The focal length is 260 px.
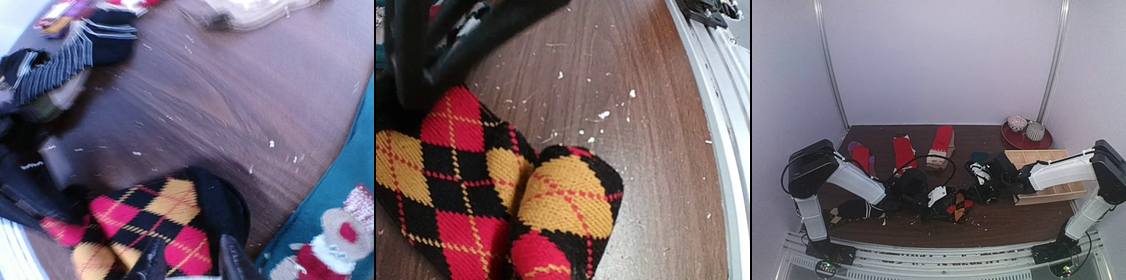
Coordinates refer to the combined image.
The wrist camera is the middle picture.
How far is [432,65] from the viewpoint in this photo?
0.09 metres

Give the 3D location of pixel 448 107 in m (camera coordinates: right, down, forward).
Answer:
(-0.061, -0.018, 0.131)

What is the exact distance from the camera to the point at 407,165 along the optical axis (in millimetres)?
111

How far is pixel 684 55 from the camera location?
0.752 ft

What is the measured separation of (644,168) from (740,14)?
0.37 metres

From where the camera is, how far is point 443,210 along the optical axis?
4.16 inches

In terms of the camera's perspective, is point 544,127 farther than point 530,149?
Yes

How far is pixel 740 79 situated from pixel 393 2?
0.30 metres

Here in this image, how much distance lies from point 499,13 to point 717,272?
0.18 meters

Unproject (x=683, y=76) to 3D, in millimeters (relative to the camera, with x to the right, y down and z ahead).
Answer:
(105, -55, 211)

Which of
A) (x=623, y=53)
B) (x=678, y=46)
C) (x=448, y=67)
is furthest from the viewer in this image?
(x=678, y=46)

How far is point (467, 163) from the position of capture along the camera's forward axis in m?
0.12

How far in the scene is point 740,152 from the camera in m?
0.18

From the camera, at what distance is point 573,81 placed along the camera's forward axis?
178mm

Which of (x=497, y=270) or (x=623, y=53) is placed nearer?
(x=497, y=270)

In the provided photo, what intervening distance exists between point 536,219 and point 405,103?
68 mm

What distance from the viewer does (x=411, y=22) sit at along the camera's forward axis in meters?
0.07
